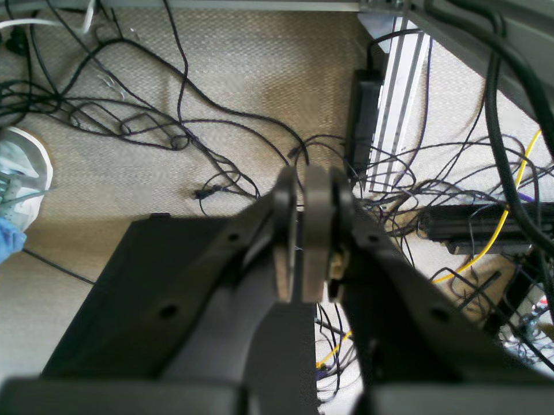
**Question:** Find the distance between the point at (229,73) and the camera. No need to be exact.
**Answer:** 59 centimetres

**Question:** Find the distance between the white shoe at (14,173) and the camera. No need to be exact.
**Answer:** 72 centimetres

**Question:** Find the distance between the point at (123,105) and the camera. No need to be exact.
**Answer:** 65 centimetres

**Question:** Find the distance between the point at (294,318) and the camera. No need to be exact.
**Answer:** 60 centimetres

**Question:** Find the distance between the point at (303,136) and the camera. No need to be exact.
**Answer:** 66 centimetres

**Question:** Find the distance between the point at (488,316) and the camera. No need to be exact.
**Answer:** 103 centimetres

